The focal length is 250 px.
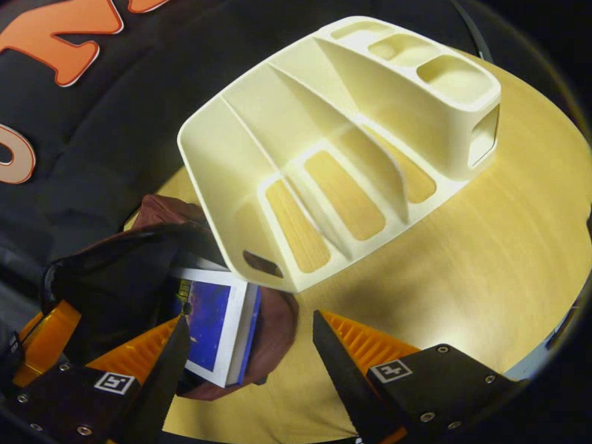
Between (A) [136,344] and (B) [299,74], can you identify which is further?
(B) [299,74]

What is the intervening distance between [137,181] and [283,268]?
483 millimetres

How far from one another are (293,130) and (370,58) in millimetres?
184

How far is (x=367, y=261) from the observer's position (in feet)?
0.971

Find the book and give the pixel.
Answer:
(219, 322)

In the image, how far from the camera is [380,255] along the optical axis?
292 mm

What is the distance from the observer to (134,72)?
28.2 centimetres

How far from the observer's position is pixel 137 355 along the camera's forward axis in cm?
7.9

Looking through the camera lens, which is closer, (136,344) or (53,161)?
(136,344)

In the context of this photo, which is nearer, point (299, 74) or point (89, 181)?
point (299, 74)

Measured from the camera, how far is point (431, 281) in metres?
0.248

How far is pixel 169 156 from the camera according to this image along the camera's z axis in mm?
512

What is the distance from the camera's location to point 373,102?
0.958 feet

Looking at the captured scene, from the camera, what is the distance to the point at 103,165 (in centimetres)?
41.5

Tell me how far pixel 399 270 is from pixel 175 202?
359 millimetres

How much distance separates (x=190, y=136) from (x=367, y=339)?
315 mm

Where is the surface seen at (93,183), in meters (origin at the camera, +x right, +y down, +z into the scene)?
(-0.500, -0.114, 0.439)

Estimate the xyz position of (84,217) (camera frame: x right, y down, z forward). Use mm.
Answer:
(-626, -13, 516)
